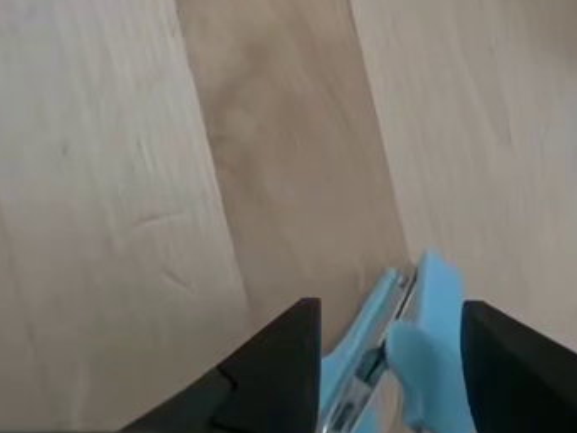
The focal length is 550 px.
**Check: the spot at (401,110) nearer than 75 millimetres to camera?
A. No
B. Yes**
A

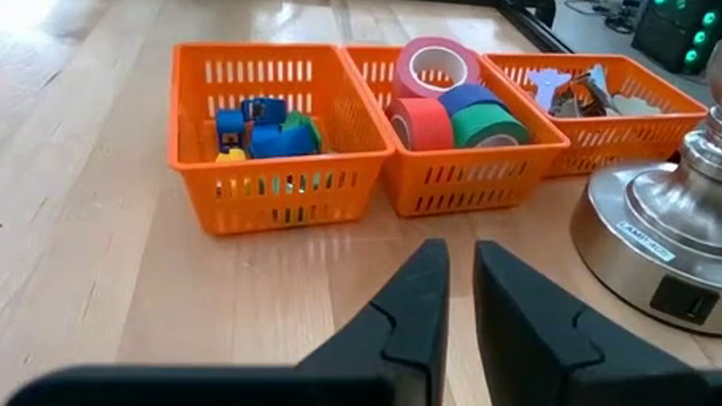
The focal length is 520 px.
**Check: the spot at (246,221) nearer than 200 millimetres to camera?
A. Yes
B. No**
B

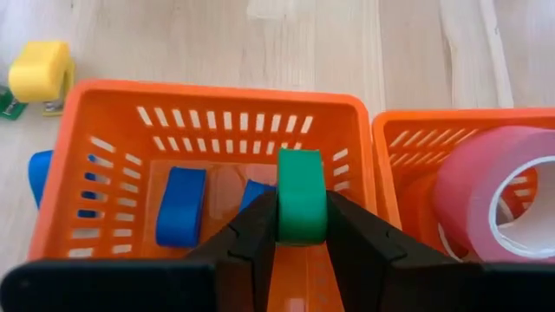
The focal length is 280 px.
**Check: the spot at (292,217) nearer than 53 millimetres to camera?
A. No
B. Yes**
A

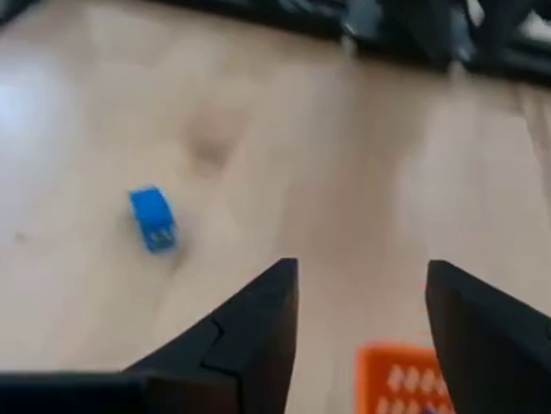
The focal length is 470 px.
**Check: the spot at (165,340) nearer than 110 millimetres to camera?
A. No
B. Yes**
A

